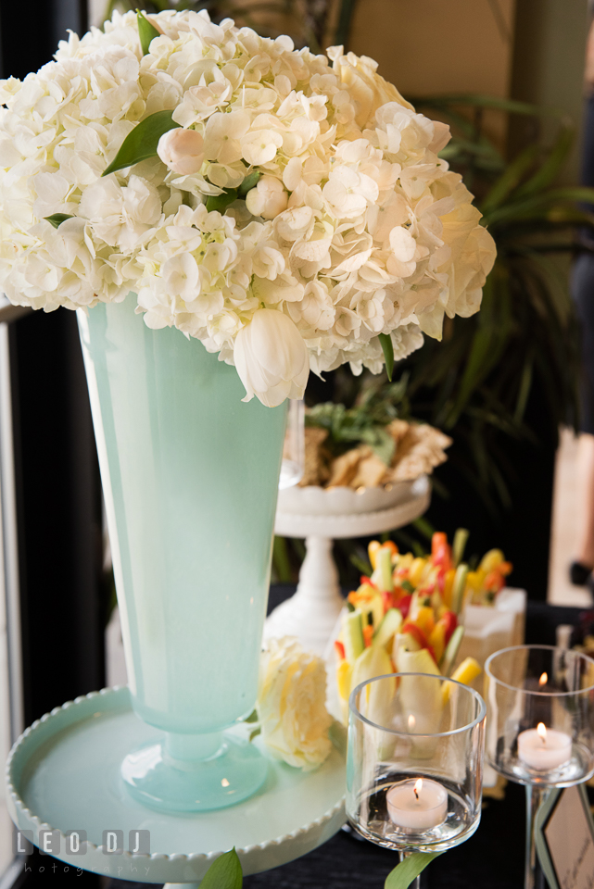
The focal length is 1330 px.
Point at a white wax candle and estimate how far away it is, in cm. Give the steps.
Pixel: (417, 804)
Endpoints: (386, 803), (447, 805)
Size in pixels = √((447 − 386)² + (805 − 803)²) = 61 px
True size ≈ 4.1 cm
Depth = focal length × true size ÷ size in pixels = 1330 × 4.1 ÷ 61 = 89.4 cm
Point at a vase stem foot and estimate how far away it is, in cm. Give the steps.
Pixel: (193, 773)
Endpoints: (122, 777), (267, 768)
Size in pixels = √((267 − 122)² + (777 − 768)²) = 145 px
True size ≈ 10.7 cm
Depth = focal length × true size ÷ size in pixels = 1330 × 10.7 ÷ 145 = 98.1 cm
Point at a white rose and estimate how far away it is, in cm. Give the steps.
Pixel: (294, 704)
Endpoints: (284, 639), (305, 770)
Size in pixels = √((305 − 284)² + (770 − 639)²) = 133 px
True size ≈ 10.1 cm
Depth = focal length × true size ÷ size in pixels = 1330 × 10.1 ÷ 133 = 101.0 cm
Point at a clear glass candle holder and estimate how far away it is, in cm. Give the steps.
Pixel: (415, 762)
Endpoints: (415, 673), (415, 851)
Size in pixels = 851 − 673 = 178 px
True size ≈ 12.2 cm
Depth = focal length × true size ÷ size in pixels = 1330 × 12.2 ÷ 178 = 91.2 cm
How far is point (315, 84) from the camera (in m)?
0.82
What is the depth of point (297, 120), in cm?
78.8
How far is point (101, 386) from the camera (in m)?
0.90
